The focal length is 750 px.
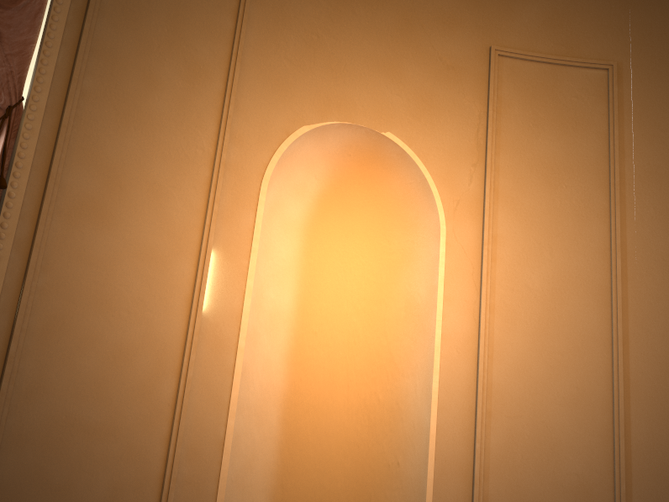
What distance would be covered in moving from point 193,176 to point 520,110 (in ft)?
5.94

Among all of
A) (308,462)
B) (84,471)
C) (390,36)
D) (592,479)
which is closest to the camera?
(84,471)

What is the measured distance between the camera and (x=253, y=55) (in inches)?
139

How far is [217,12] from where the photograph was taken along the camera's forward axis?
3462 mm

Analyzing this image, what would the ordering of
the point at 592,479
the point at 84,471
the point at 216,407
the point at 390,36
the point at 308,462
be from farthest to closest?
the point at 390,36
the point at 308,462
the point at 592,479
the point at 216,407
the point at 84,471

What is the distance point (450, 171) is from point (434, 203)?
0.20 meters

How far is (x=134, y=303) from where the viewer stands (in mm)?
2947

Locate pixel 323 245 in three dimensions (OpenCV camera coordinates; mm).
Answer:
(-55, -31, 3949)

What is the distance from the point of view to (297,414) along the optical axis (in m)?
3.66

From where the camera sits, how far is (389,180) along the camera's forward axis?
391 cm

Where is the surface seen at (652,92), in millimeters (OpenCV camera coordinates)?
(1726, -862, 4000)

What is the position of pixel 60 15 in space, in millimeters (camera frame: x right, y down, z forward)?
(-1061, -913, 2956)

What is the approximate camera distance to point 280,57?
11.8 ft

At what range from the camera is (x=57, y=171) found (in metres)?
2.83

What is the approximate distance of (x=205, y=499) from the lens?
293cm

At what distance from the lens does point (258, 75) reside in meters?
3.51

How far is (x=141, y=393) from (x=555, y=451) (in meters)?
1.88

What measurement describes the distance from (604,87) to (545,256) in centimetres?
105

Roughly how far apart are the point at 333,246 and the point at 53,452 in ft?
5.89

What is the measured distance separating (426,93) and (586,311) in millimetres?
1373

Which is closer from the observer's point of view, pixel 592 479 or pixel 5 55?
pixel 5 55

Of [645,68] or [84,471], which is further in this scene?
[645,68]

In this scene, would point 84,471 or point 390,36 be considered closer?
point 84,471
